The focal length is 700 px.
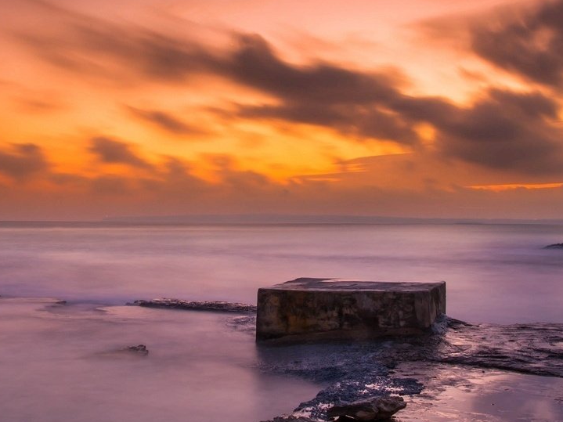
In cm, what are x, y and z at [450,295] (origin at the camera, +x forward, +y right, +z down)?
(1606, 388, 196)

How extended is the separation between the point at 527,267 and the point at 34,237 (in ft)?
166

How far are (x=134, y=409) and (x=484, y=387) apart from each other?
255cm

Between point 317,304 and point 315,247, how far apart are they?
131 feet

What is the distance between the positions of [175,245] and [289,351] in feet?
134

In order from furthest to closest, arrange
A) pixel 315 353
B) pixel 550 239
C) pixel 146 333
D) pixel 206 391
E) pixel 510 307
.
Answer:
1. pixel 550 239
2. pixel 510 307
3. pixel 146 333
4. pixel 315 353
5. pixel 206 391

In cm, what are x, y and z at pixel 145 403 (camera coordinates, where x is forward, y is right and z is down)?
(535, -106, 150)

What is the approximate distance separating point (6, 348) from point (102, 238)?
192ft

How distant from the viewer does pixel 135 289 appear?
16.4 metres

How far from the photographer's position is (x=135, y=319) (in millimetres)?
10004

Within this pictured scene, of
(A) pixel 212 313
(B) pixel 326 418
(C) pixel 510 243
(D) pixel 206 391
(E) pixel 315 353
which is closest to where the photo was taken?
(B) pixel 326 418

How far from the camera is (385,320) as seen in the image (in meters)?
7.03

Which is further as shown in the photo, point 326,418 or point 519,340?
point 519,340

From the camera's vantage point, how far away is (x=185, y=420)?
490cm

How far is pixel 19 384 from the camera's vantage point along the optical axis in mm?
6019

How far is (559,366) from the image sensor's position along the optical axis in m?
5.47

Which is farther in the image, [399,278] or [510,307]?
[399,278]

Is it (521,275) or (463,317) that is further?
(521,275)

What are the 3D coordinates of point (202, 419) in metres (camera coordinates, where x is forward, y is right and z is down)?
(4.92, -0.56, 1.49)

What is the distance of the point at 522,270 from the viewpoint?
24298 millimetres

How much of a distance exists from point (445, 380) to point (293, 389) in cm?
125

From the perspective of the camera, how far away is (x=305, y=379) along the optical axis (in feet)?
19.2

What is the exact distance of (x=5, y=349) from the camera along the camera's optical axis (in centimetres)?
767
